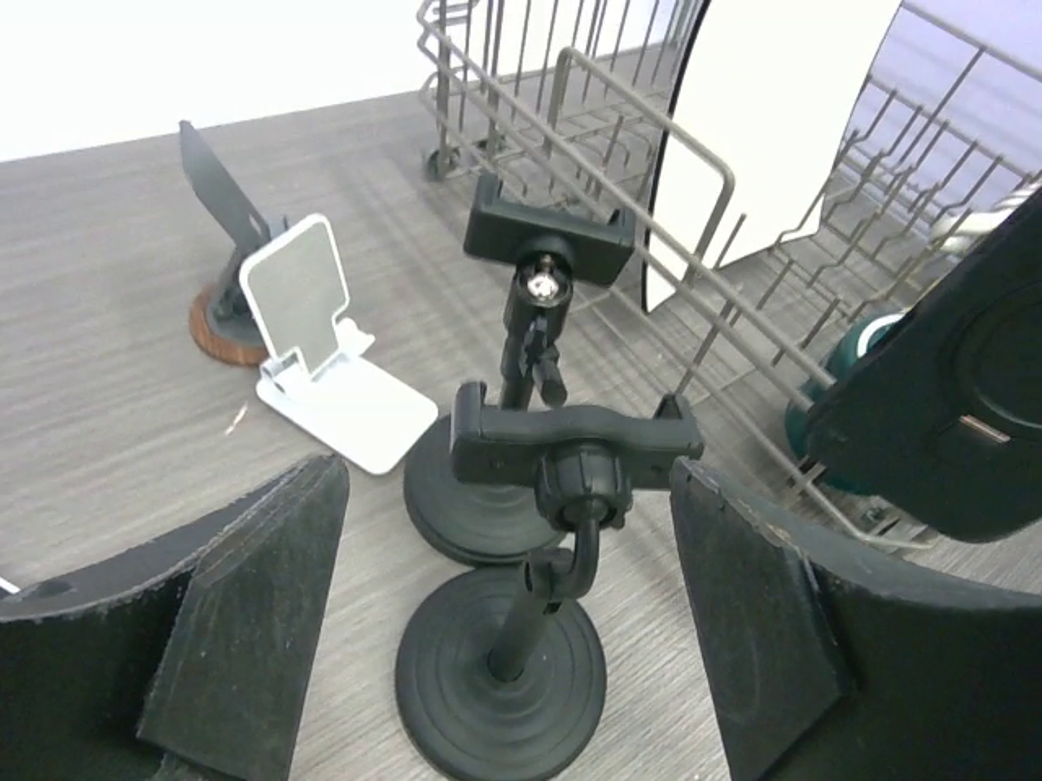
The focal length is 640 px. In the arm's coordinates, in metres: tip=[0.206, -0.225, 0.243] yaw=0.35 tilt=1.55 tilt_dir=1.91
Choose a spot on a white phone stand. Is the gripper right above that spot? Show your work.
White phone stand: pixel (316, 381)
Where the gripper would land: (448, 697)
Offset right in the image ≈ -0.094 m
Offset up in the image ≈ 0.180 m
Image right, in the arm's axes = (cos(yaw), sin(yaw)) = (cos(0.35), sin(0.35)) = (0.939, 0.343)
Image up, in the arm's axes = (-sin(yaw), cos(yaw)) = (-0.343, 0.939)
Move = offset right * image right + offset up * image up = -0.094 * (0.939, 0.343) + 0.180 * (-0.343, 0.939) = (-0.150, 0.137) m
Goal = tip + move = (0.206, -0.225) + (-0.150, 0.137) = (0.056, -0.088) m
Length of the move = sqrt((-0.150)^2 + 0.137^2) = 0.203 m
Lined up (within 0.02 m)? 0.203 >= 0.02, so no
